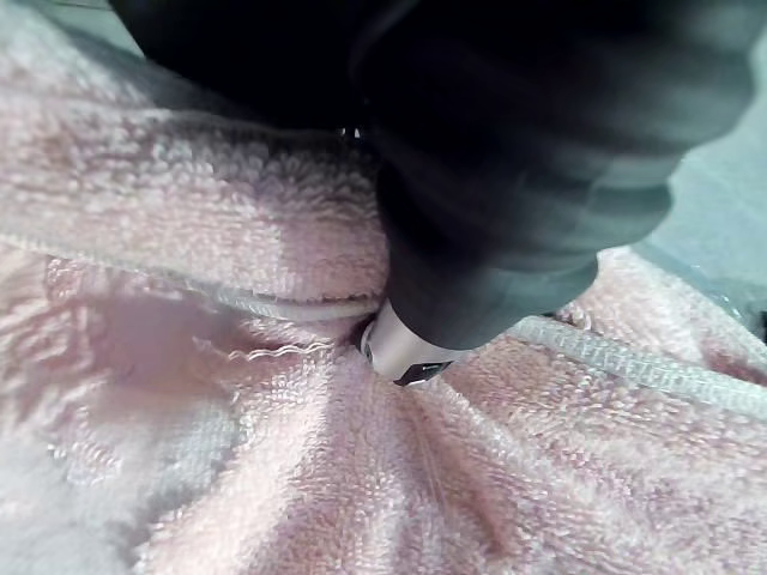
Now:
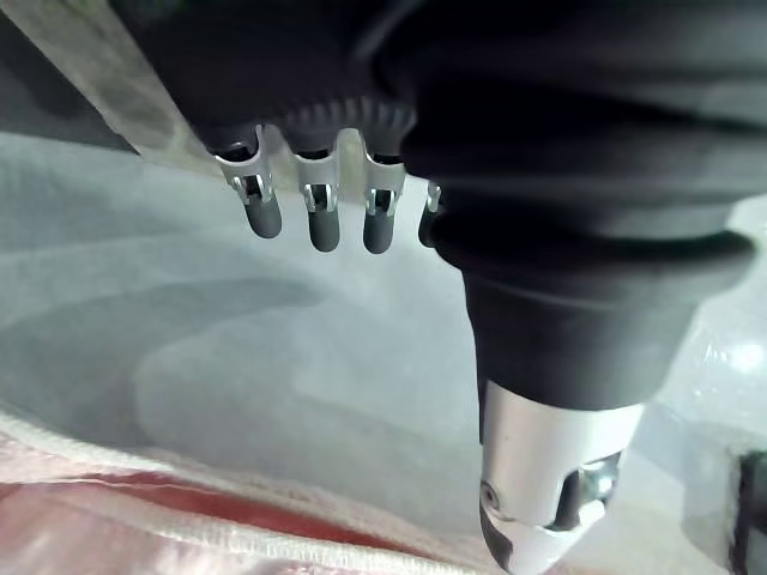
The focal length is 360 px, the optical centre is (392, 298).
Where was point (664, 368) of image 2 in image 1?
moved
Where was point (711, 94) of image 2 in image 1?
moved
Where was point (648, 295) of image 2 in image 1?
moved
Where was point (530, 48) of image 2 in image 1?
on the gripper
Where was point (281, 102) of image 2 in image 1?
on the gripper
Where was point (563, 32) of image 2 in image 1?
on the gripper
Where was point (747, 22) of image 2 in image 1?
moved
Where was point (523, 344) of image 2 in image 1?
on the gripper
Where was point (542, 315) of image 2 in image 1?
on the gripper
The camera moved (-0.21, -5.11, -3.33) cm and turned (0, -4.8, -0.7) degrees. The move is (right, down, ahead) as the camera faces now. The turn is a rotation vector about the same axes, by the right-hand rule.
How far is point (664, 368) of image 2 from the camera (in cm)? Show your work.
Match in image 1: it moved, so can't triangulate
Estimated depth ≈ 6.3 cm
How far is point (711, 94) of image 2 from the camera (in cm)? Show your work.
Match in image 1: it moved, so can't triangulate
Estimated depth ≈ 4.2 cm
